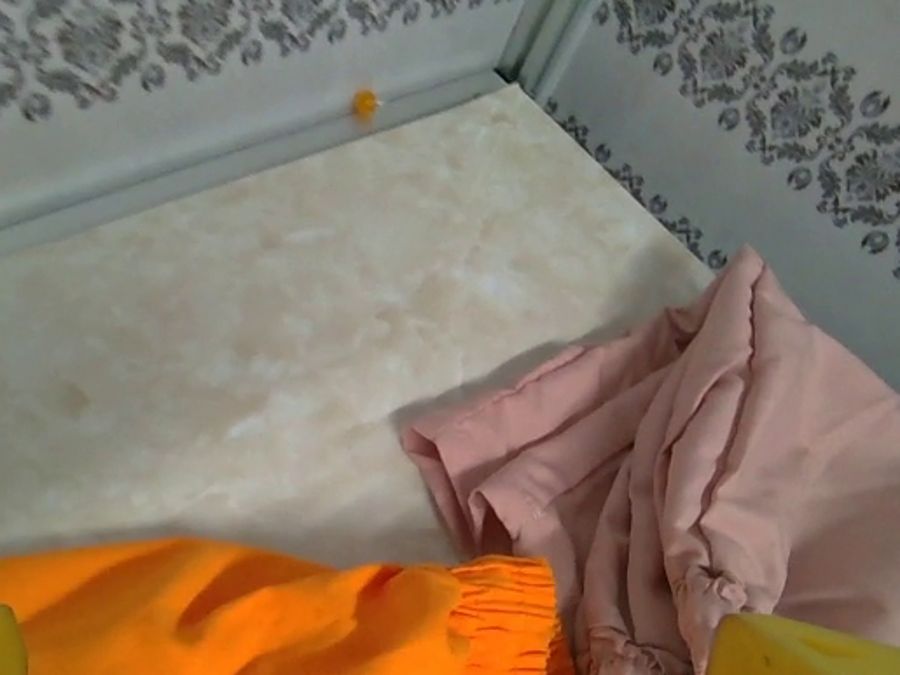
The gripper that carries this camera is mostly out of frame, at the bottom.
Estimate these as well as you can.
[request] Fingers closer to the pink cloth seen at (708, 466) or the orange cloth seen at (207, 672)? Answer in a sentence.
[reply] The orange cloth is closer.
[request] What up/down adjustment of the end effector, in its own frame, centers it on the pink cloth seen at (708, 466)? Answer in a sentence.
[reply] Go 7.4 cm down.
